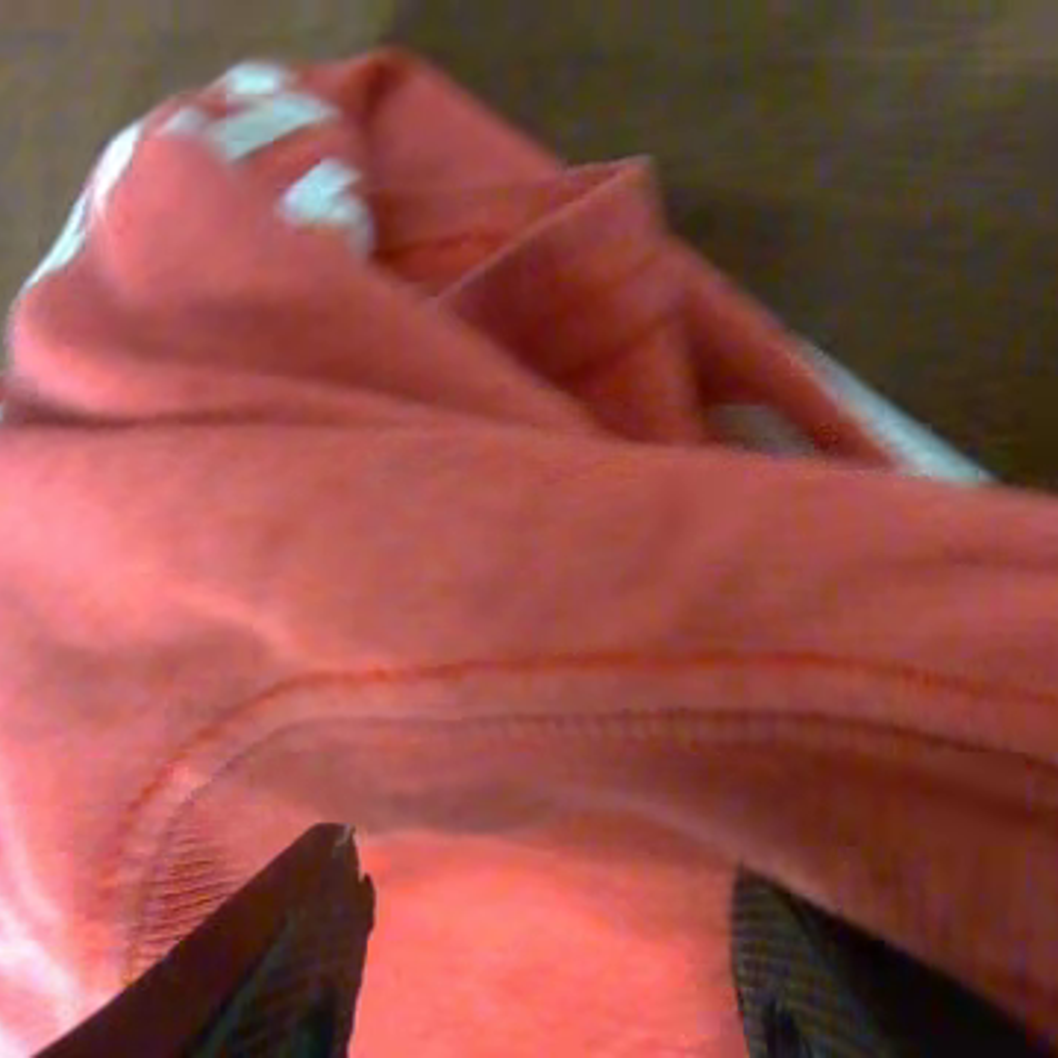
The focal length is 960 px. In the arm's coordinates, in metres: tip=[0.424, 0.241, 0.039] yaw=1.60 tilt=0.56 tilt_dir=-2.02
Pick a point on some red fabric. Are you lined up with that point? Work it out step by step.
Red fabric: pixel (586, 592)
Spot straight below the gripper: (545, 876)
Error right in the image: about 0.009 m
Error up in the image: about 0.032 m
Image right, in the arm's axes = (cos(yaw), sin(yaw)) = (cos(1.60), sin(1.60)) = (-0.029, 1.000)
Image up, in the arm's axes = (-sin(yaw), cos(yaw)) = (-1.000, -0.029)
Move = error right * image right + error up * image up = 0.009 * (-0.029, 1.000) + 0.032 * (-1.000, -0.029) = (-0.032, 0.008) m
Target = tip + move = (0.424, 0.241) + (-0.032, 0.008) = (0.392, 0.249) m
Length of the move = sqrt((-0.032)^2 + 0.008^2) = 0.033 m
Lined up (within 0.02 m)? 0.033 >= 0.02, so no
